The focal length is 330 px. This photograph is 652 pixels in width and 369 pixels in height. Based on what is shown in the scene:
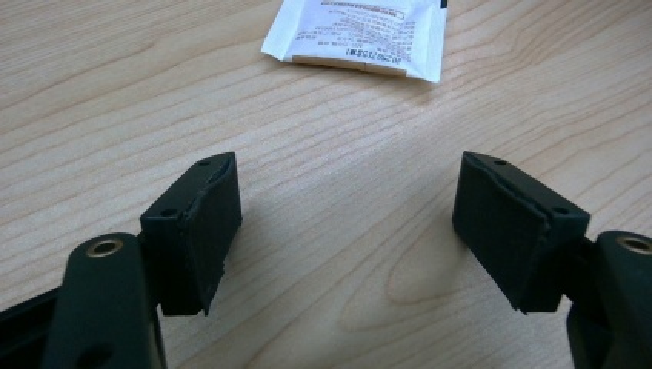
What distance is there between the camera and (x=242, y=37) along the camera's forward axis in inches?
5.45

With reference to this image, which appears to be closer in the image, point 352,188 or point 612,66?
point 352,188

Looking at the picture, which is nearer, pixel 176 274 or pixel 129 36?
pixel 176 274

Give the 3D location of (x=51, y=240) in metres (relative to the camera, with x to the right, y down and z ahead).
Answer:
(-0.084, 0.017, 0.101)

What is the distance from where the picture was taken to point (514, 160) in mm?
115

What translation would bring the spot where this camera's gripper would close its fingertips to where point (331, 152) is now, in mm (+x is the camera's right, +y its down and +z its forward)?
(-3, -6, 8)

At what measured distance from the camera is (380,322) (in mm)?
93

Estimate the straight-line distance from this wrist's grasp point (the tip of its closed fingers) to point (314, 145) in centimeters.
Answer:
1.5

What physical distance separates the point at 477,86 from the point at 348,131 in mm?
55

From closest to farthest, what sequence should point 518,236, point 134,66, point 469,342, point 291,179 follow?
point 518,236, point 469,342, point 291,179, point 134,66

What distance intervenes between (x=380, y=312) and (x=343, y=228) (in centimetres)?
2.7

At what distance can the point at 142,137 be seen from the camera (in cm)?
11.7

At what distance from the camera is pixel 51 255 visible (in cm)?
9.9

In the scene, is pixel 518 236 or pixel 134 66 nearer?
pixel 518 236

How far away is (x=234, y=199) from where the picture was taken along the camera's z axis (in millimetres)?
89

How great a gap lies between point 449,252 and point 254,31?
11.6 centimetres

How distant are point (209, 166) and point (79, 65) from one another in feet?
0.305

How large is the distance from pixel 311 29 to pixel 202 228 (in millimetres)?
97

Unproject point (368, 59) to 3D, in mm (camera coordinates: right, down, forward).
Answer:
(16, -47, 124)

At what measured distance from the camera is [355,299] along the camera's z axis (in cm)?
9.5

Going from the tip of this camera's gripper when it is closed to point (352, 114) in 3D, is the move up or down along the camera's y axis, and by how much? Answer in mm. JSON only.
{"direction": "up", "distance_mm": 21}

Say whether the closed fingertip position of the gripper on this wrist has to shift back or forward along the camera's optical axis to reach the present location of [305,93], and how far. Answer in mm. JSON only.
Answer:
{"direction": "forward", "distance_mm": 19}

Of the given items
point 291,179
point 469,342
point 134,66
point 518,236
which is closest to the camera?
point 518,236

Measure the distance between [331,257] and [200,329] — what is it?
0.041 meters

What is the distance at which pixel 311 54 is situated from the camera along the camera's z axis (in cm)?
12.7

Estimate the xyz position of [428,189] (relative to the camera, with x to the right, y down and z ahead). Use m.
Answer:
(0.034, 0.002, 0.110)

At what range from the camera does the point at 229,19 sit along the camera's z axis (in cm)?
14.3
